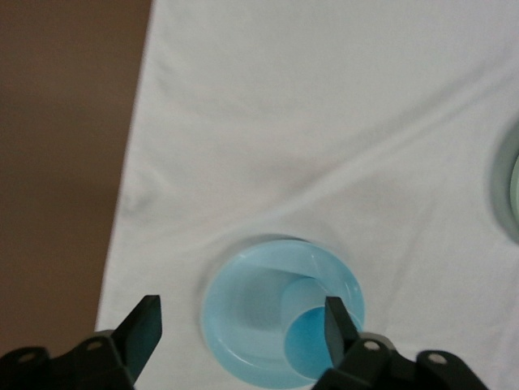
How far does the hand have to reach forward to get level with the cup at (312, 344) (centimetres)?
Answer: Approx. 15.9 cm.
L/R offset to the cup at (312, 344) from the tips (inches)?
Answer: Right 2.5 in.
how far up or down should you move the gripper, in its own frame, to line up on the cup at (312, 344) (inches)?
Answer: Down 4.2 in.
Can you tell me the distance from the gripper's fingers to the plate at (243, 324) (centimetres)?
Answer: Approx. 21.6 cm.
